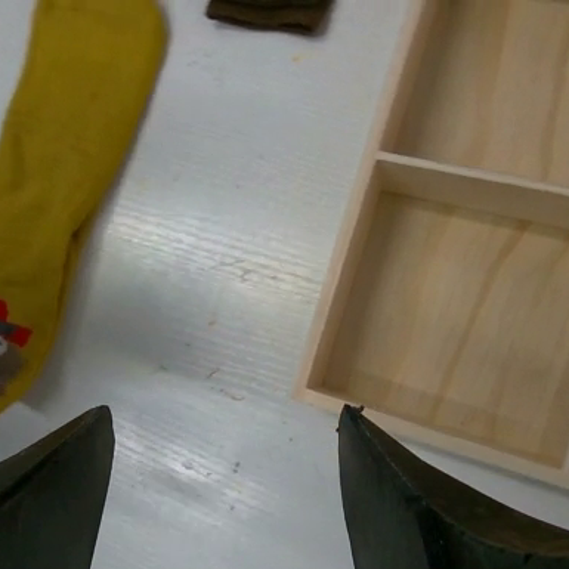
How much distance separates the camera from the yellow sock at (95, 50)?
A. 8 centimetres B. 13 centimetres C. 34 centimetres D. 21 centimetres
Answer:
C
What's the forward offset of the wooden tray at (513, 306) from the fingertips along the tool axis?
A. 11 centimetres B. 8 centimetres
Answer:
A
Relative to my gripper, is the wooden tray at (513, 306) on the left or the right?
A. left B. right
Answer:
B
With a tolerance of 4.8 centimetres, is the gripper pointed at the yellow sock at (95, 50)?
A. No B. Yes
Answer:
A
